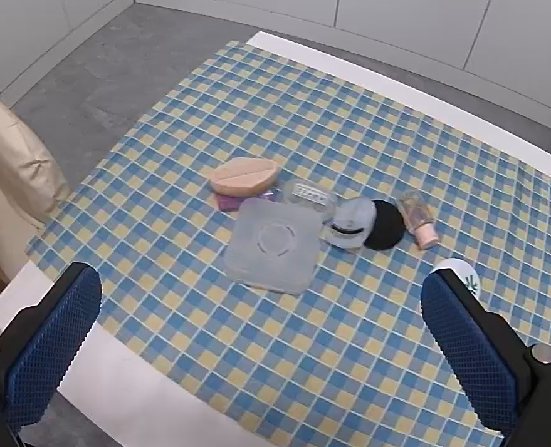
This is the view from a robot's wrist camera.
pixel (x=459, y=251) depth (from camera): 38 cm.
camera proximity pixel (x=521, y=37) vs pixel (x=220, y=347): Pixel (x=220, y=347).
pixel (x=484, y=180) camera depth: 42 cm.
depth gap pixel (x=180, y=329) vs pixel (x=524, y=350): 26 cm.
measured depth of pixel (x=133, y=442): 27 cm.
